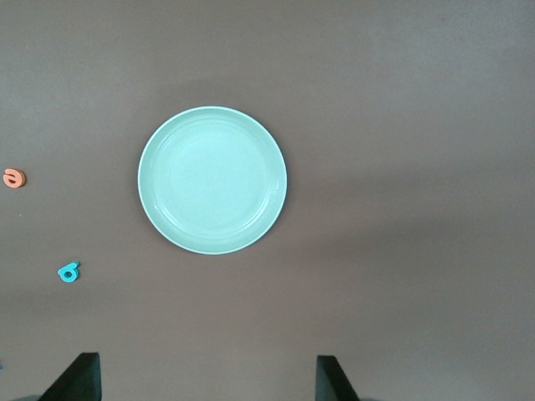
Q1. Quick one: in the hand's frame, is the blue plate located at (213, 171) up or down from the tool line, and how far?
A1. Up 99 millimetres.

Q2. Would the gripper still be short of the blue plate after advancing 220 millimetres in the direction it points? Answer yes or no.
A2. Yes.

